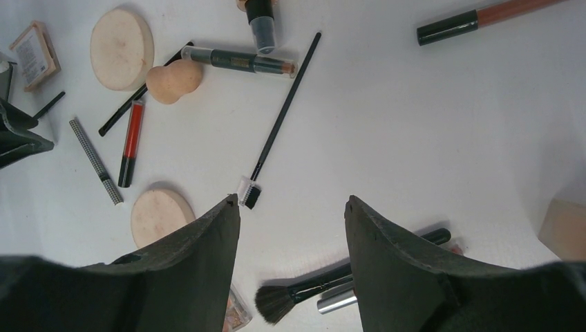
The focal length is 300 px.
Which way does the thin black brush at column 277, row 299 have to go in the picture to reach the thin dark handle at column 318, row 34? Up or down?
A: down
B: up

B: up

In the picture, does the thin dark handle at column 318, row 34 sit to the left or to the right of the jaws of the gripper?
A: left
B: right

B: right

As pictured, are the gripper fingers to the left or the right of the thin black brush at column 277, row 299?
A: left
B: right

B: right

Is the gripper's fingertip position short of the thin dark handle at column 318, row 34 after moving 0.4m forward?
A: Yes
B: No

B: No

